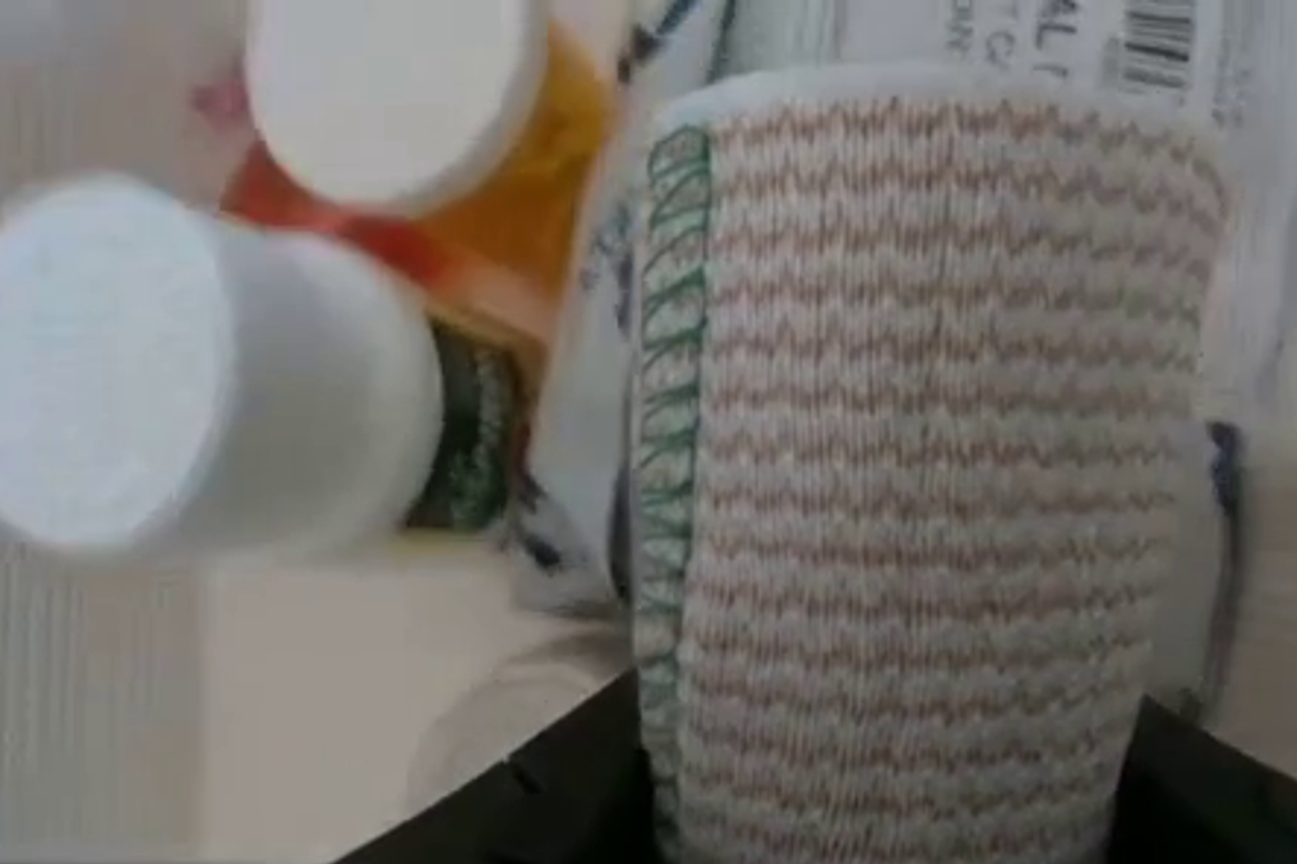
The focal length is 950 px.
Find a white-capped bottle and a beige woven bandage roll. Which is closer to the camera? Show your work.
White-capped bottle: at (182, 370), depth ≈ 9.7 cm
Beige woven bandage roll: at (926, 557), depth ≈ 6.4 cm
Comparison: 6.4 < 9.7
Answer: beige woven bandage roll
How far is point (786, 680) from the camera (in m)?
0.067
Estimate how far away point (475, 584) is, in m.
0.186
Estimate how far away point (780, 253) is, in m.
0.063
